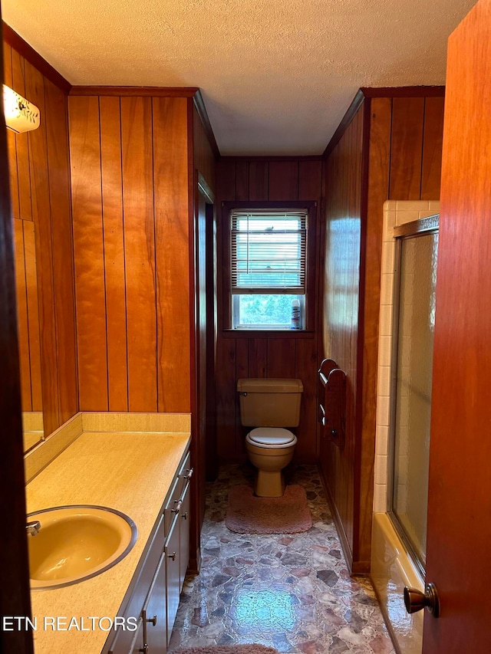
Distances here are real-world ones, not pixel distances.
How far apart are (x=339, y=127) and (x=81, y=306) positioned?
182cm

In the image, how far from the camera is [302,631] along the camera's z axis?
213 cm

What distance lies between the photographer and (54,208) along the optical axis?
2104 mm

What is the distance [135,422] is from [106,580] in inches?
47.1

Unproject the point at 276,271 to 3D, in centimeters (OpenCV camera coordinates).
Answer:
(25, -45, 378)

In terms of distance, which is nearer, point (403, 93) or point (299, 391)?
point (403, 93)

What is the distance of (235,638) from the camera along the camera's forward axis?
2.08m

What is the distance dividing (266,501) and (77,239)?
220cm

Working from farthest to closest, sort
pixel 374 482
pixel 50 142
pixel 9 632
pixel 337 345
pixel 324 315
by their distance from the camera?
pixel 324 315 → pixel 337 345 → pixel 374 482 → pixel 50 142 → pixel 9 632

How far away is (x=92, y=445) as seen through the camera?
2.20 meters

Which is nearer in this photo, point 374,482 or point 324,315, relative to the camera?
point 374,482

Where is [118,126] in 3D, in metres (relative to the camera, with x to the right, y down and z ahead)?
(-0.61, -0.96, 2.24)

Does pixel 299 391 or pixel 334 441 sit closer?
pixel 334 441

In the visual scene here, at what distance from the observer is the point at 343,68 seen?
2.01 metres

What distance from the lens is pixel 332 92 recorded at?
7.48 feet

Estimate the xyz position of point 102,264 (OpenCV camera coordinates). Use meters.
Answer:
(-0.71, -0.31, 2.32)

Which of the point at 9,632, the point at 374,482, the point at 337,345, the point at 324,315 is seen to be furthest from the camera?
the point at 324,315

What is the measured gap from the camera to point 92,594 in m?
1.18

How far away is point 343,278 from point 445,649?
83.3 inches

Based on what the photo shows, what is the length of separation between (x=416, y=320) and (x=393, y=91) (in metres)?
1.11

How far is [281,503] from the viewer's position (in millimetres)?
3309

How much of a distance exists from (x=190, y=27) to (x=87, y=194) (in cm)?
94

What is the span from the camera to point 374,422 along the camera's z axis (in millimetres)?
2400
